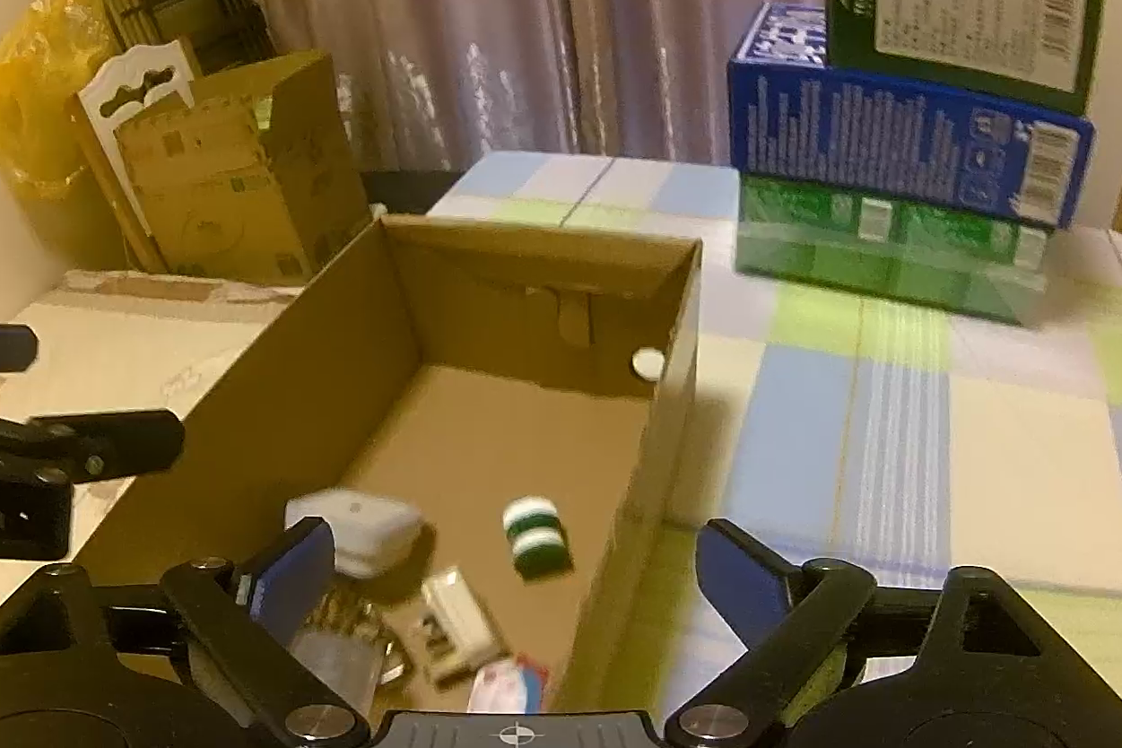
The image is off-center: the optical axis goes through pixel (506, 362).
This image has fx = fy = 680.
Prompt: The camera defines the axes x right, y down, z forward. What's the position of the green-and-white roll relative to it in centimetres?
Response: [0.8, 8.9, 38.0]

